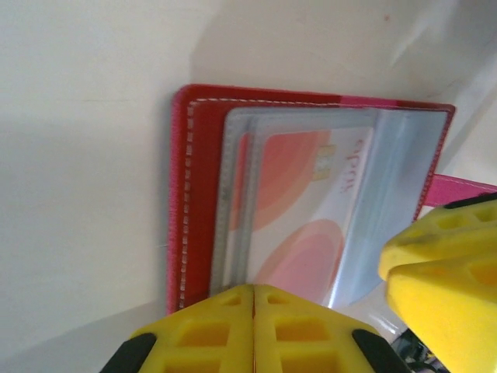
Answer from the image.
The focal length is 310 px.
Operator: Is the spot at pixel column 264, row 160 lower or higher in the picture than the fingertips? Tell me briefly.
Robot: In the picture, the spot at pixel column 264, row 160 appears higher than the fingertips.
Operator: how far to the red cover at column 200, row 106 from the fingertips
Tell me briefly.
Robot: Looks like 2.4 inches.
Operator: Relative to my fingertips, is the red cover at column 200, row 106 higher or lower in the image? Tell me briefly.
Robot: In the image, the red cover at column 200, row 106 appears higher than the fingertips.
